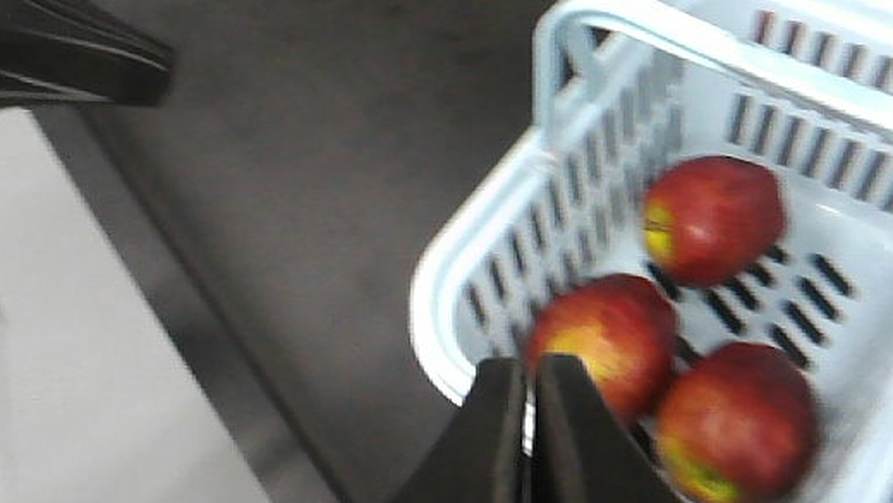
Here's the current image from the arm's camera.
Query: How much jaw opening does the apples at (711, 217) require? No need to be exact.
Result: Maybe 3 inches.
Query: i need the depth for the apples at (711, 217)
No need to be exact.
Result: 18 inches from the camera.
